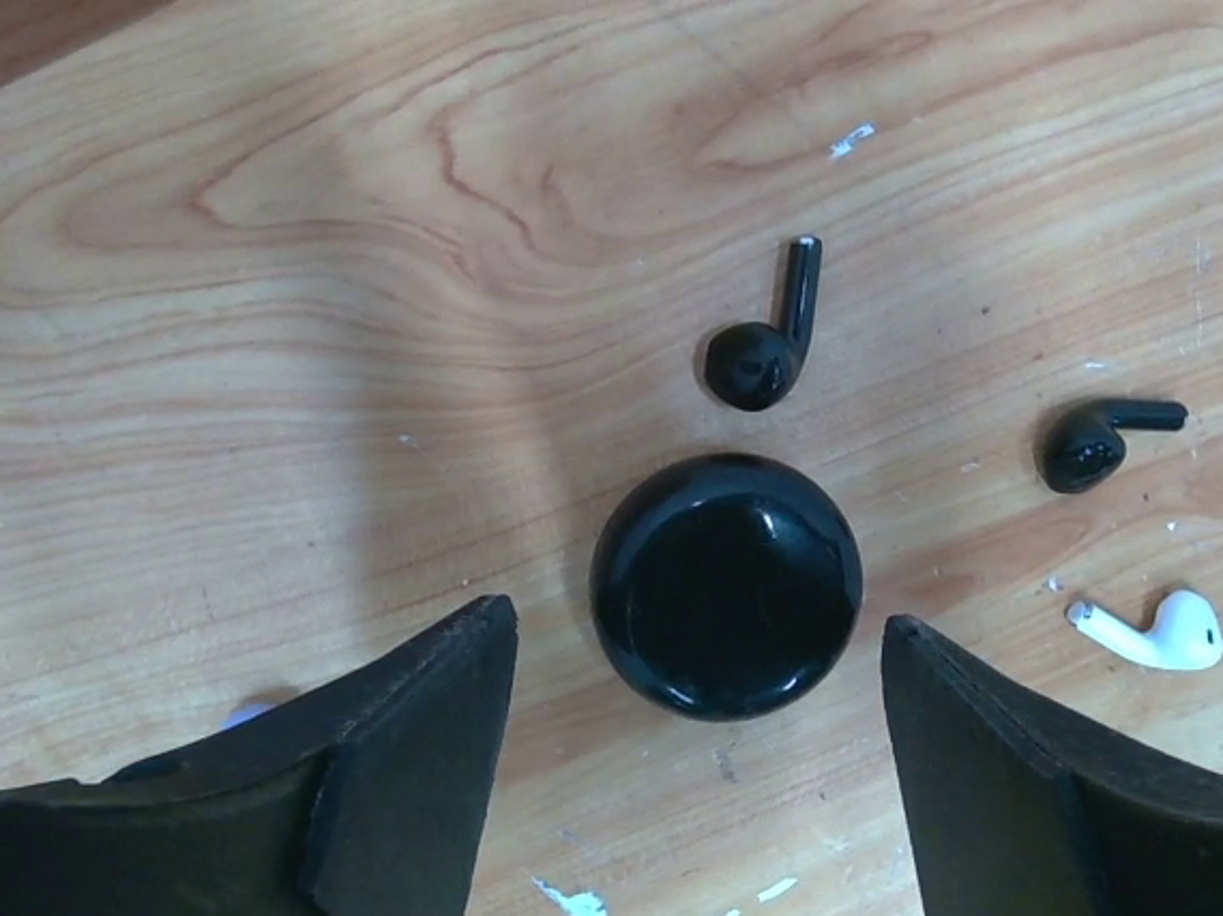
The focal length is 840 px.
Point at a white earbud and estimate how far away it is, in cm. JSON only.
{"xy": [1157, 627], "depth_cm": 17.7}
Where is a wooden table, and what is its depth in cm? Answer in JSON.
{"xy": [320, 260], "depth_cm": 14.0}
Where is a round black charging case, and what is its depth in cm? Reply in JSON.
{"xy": [728, 584], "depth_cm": 14.6}
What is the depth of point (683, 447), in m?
0.158
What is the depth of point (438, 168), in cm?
14.1
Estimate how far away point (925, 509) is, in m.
0.168
